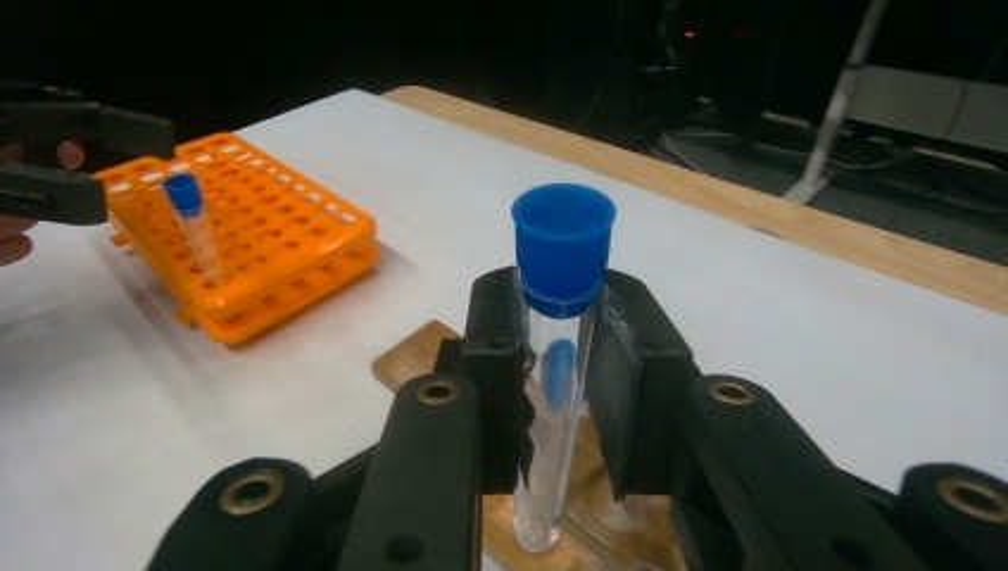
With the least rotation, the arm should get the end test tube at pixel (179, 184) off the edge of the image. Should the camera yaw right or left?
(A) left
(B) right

B

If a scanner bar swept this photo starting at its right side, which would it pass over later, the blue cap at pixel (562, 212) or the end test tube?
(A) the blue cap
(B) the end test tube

B

